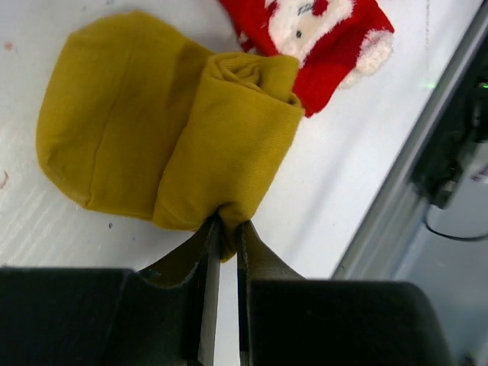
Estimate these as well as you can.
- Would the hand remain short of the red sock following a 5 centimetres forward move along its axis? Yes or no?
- Yes
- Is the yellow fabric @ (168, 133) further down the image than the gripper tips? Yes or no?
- No
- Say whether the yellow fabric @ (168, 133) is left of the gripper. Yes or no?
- Yes
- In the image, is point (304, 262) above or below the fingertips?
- Below
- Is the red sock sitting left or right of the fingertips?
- Right
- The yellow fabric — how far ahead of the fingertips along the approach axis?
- 2 centimetres
